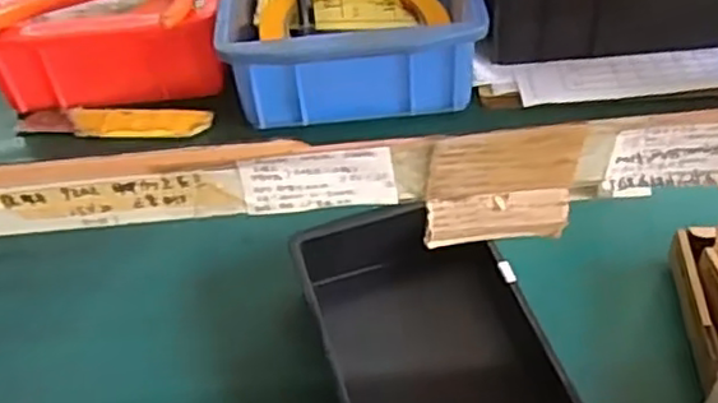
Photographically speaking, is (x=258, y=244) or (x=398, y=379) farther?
(x=258, y=244)

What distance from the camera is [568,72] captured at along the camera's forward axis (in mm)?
429

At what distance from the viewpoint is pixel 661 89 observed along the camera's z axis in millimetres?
411

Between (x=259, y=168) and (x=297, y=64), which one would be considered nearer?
(x=297, y=64)

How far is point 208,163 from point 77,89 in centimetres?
8.3

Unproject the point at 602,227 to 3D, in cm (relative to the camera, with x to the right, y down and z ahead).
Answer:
(27.1, 2.8, 89.7)

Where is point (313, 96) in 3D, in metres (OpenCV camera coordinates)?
(-0.024, -0.054, 0.410)

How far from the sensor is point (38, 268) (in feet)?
3.09

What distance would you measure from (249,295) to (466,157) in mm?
537

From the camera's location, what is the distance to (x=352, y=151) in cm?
42.9

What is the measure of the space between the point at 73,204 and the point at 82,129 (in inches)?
1.75

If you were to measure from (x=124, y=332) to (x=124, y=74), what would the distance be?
522mm

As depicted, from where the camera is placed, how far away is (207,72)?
43.0 cm

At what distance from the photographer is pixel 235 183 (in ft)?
1.46

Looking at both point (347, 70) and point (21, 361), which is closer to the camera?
point (347, 70)

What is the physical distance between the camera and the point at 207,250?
968 mm

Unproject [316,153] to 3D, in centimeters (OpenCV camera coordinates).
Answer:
(-2.2, -2.6, 42.8)

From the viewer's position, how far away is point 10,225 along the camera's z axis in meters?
0.46

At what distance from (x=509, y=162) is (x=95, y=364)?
58.7cm

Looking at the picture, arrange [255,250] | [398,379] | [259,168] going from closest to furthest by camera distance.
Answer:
[259,168] < [398,379] < [255,250]

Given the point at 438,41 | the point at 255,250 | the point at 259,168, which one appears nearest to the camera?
the point at 438,41

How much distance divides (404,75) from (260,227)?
61.3 centimetres

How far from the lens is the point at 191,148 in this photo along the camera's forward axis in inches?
16.69
